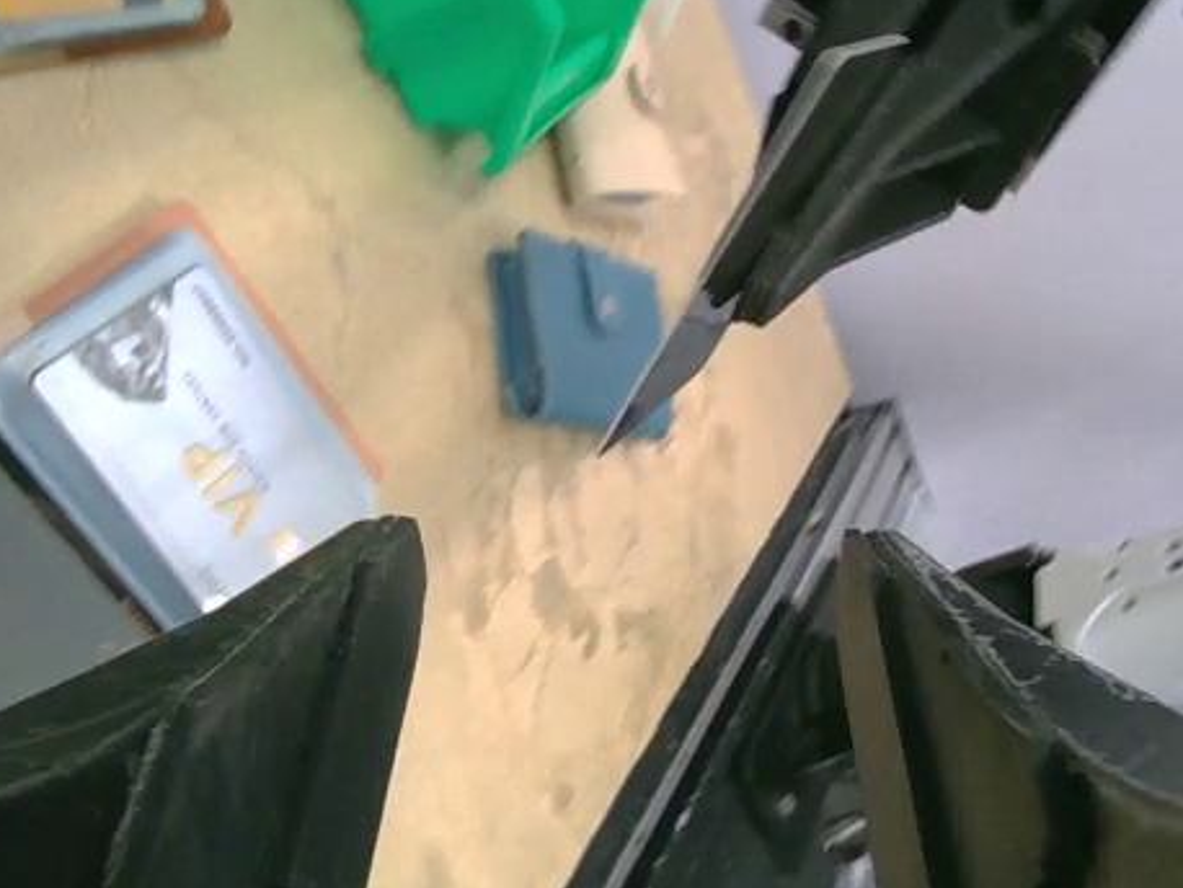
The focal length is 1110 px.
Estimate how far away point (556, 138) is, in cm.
51.2
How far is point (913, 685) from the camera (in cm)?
11.0
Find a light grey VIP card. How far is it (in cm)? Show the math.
Pixel: (223, 460)
Opposite edges: (124, 504), (294, 374)
Size in the image = √((294 − 124)² + (504 − 374)²) = 214 px
Real size ≈ 5.8 cm
Depth = focal length × real size / size in the image = 1110 × 5.8 / 214 = 30.1 cm
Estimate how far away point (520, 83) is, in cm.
39.0
